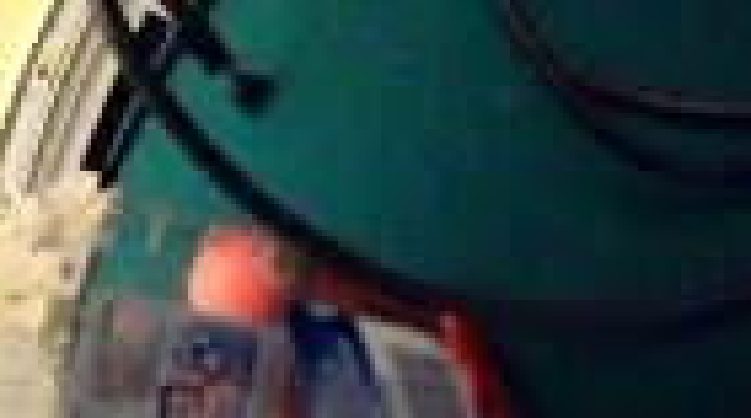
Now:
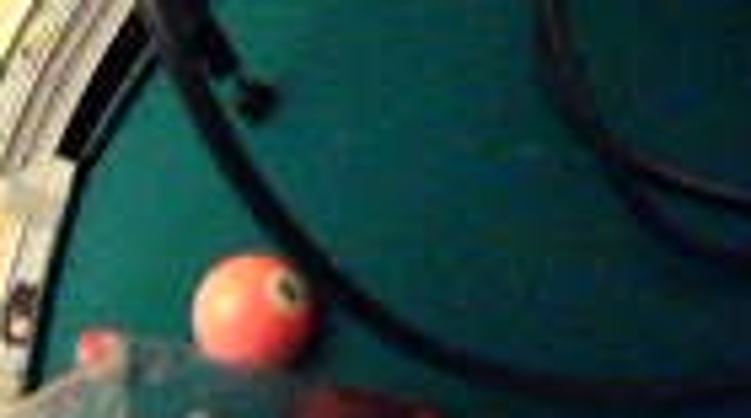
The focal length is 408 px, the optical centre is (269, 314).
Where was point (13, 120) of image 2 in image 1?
[35, 139]
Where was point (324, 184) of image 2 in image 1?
[323, 161]
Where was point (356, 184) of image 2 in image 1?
[352, 157]
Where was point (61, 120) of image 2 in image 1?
[83, 136]
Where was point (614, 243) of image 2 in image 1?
[602, 178]
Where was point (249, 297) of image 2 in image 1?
[237, 272]
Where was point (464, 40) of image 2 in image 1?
[443, 4]
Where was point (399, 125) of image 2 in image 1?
[388, 95]
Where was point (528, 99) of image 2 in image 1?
[507, 50]
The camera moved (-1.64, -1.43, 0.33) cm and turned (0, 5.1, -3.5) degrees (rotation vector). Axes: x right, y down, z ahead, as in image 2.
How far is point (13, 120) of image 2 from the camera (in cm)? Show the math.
In image 1: (35, 139)
Lens distortion: too large to triangulate
Estimated depth ≈ 211.8 cm
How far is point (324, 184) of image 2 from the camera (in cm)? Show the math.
In image 1: (323, 161)
Lens distortion: too large to triangulate
Estimated depth ≈ 24.6 cm
